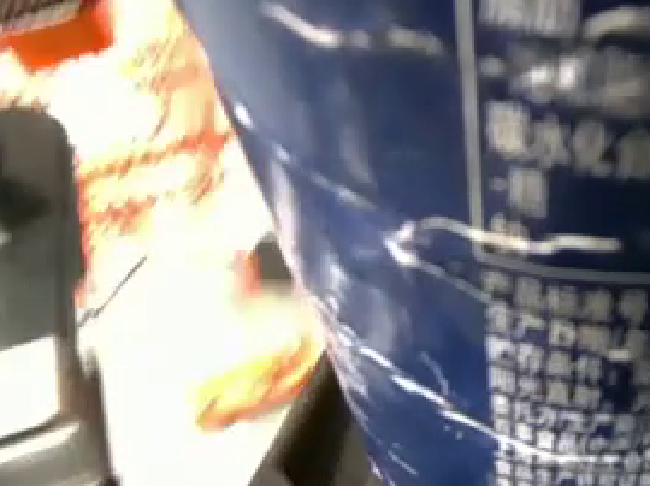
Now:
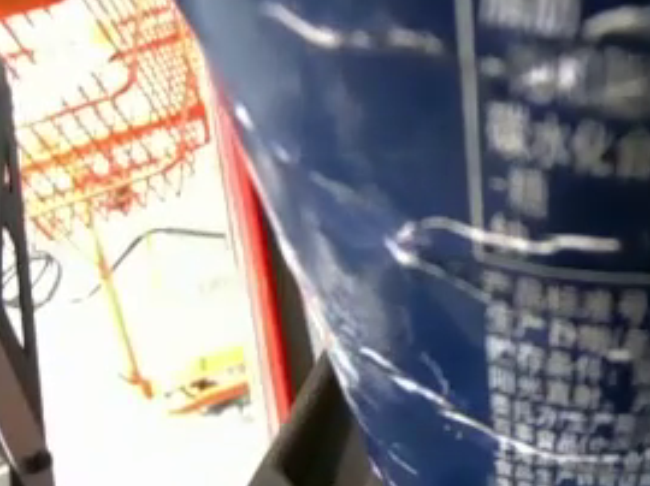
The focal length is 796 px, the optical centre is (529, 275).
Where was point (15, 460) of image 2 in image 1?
[99, 480]
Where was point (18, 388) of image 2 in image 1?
[97, 416]
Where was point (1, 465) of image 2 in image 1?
[86, 484]
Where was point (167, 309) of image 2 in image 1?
[172, 327]
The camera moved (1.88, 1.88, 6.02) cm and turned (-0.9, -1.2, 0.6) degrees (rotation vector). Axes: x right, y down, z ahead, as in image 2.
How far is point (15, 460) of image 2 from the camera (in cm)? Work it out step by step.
In image 1: (99, 480)
Lens distortion: small
With the camera's turn undone = (99, 480) rotated by (0.9, 1.2, -0.6) degrees = (124, 469)
Shift in x = 124 − 15 = 109 px
Pixels from centre = 124 − 529 = -405 px
Depth = (focal length × move right − pixels from centre × move ahead) ÷ shift = (796 × 1.88 − (-405) × 6.02) ÷ 109 = (1496.48 − (-2438.1)) ÷ 109 = 3934.58 ÷ 109 = 36.1 cm
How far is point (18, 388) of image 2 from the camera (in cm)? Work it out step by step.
In image 1: (97, 416)
Lens distortion: small
With the camera's turn undone = (97, 416) rotated by (0.9, 1.2, -0.6) degrees = (121, 406)
Shift in x = 121 − 18 = 103 px
Pixels from centre = 121 − 529 = -408 px
Depth = (focal length × move right − pixels from centre × move ahead) ÷ shift = (796 × 1.88 − (-408) × 6.02) ÷ 103 = (1496.48 − (-2456.16)) ÷ 103 = 3952.64 ÷ 103 = 38.4 cm
